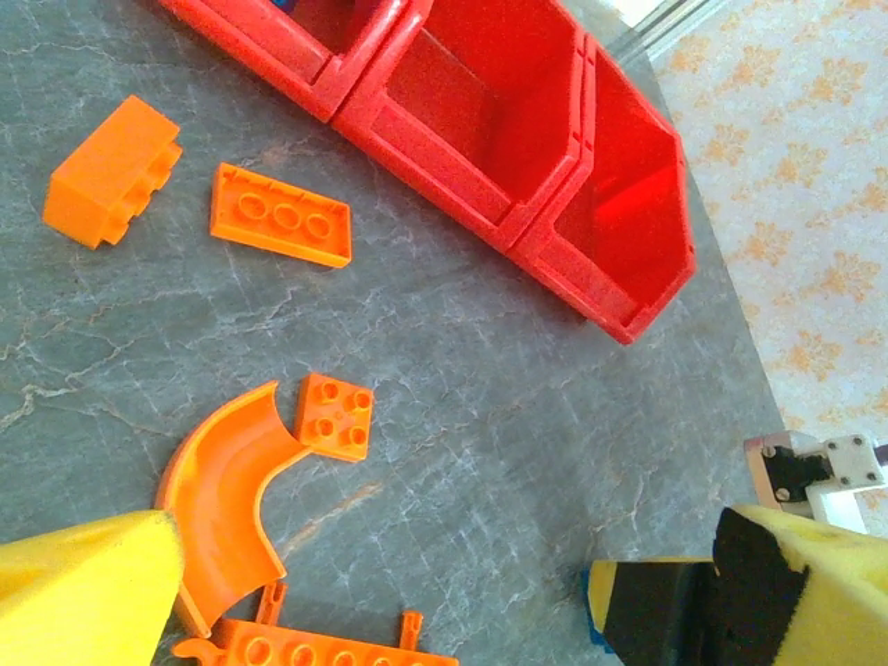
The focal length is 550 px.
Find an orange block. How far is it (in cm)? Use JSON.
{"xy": [111, 169], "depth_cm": 18.5}
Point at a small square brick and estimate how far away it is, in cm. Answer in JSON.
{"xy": [335, 415], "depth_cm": 23.2}
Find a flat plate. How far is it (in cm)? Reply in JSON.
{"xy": [279, 215], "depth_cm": 25.0}
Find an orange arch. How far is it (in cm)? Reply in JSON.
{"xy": [229, 486], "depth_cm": 19.2}
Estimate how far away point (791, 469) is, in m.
0.230
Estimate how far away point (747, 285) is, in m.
0.651
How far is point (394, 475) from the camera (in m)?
0.253
